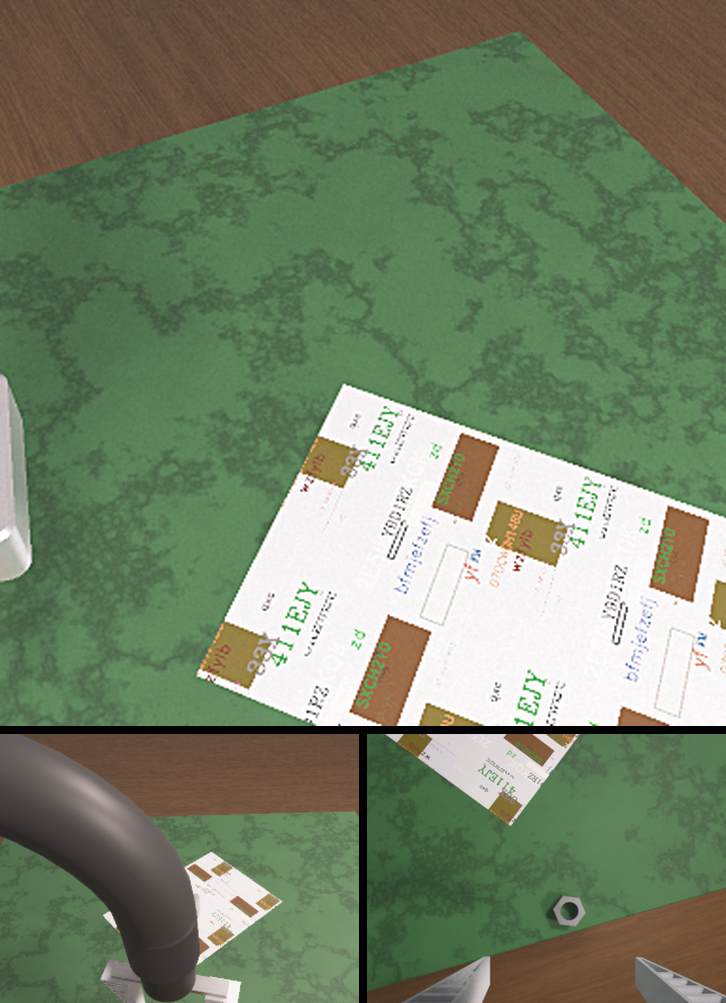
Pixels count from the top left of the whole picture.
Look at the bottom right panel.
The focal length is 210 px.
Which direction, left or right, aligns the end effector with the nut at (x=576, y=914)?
right

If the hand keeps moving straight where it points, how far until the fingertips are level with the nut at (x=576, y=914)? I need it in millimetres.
116

